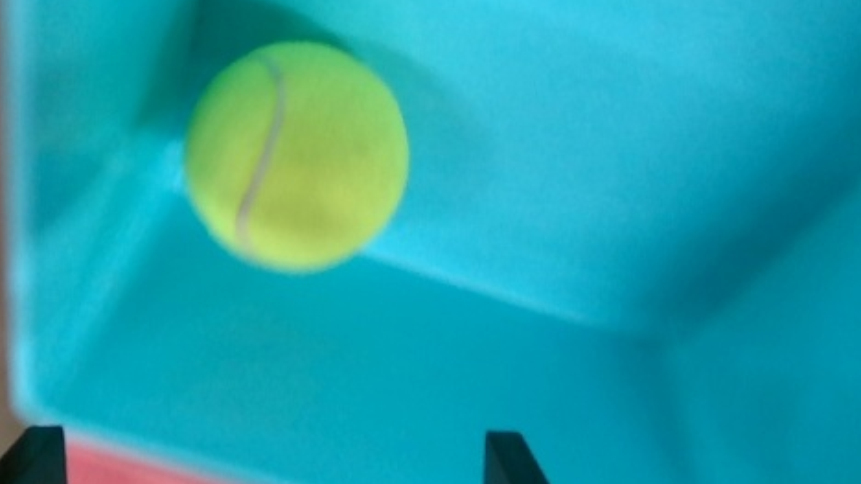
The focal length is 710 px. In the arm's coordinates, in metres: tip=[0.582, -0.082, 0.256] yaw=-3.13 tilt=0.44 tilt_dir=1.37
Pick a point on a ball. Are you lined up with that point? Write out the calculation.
Ball: pixel (297, 157)
Going straight down, the gripper lands at: (316, 241)
Offset right in the picture: about -0.007 m
Offset up in the picture: about 0.028 m
Picture right, in the arm's axes = (cos(yaw), sin(yaw)) = (cos(-3.13), sin(-3.13)) = (-1.000, -0.012)
Picture up, in the arm's axes = (-sin(yaw), cos(yaw)) = (0.012, -1.000)
Move = offset right * picture right + offset up * picture up = -0.007 * (-1.000, -0.012) + 0.028 * (0.012, -1.000) = (0.007, -0.028) m
Target = tip + move = (0.582, -0.082) + (0.007, -0.028) = (0.589, -0.110) m
Distance to move = sqrt(0.007^2 + (-0.028)^2) = 0.029 m
Lined up (within 0.02 m)? 0.029 >= 0.02, so no
